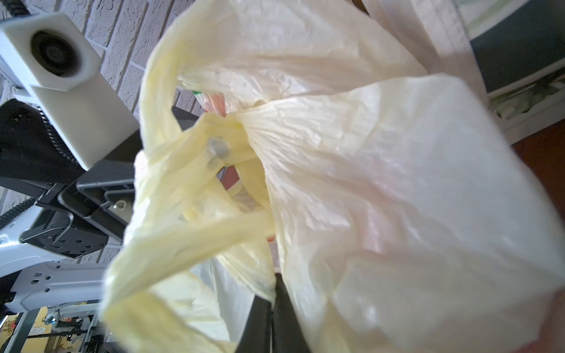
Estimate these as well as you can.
(1) Quick one: depth of point <314, 41>?
Solution: 76 millimetres.
(2) How far into the scene is point <333, 53>, counting from the camera?
Solution: 78 millimetres.
(3) From this vantage point, how far off is point <227, 62>?
Solution: 76 millimetres.
(4) Estimate, in the real 3D scene, the distance from point <251, 55> to point <332, 117>.
Solution: 38 millimetres.
(5) Point <297, 92> is how far from the camera?
Solution: 74 millimetres.
